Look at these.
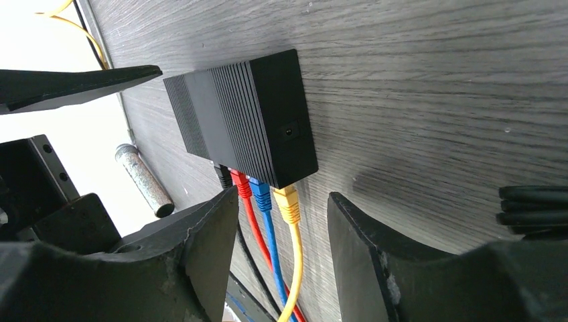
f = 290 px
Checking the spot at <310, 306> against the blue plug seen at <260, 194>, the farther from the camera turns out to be the spot at <310, 306>.
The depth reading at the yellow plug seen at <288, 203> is 0.17m.
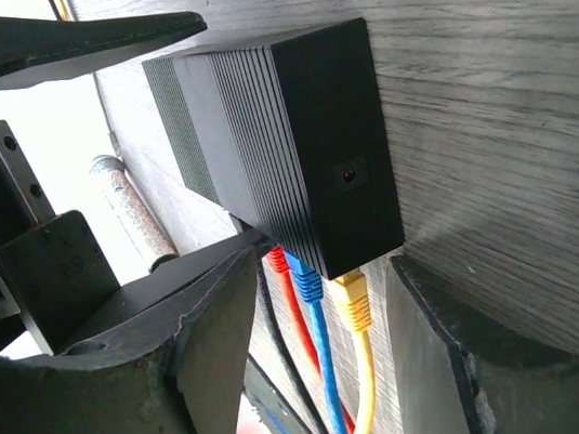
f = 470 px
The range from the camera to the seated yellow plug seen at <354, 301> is 0.15m.
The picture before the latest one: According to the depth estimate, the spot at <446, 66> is 0.09m from the camera.
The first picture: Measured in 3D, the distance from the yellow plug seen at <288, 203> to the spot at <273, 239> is 0.05m.
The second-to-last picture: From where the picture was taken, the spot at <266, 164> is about 0.15m away.
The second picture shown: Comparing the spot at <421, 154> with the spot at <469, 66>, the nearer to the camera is the spot at <469, 66>.
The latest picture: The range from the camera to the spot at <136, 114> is 0.45m.
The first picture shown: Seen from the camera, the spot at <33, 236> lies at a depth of 0.15m.
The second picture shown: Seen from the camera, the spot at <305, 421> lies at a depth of 0.36m.
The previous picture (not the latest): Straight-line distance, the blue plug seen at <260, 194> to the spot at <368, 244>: 0.12m.
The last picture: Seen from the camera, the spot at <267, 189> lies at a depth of 0.15m.
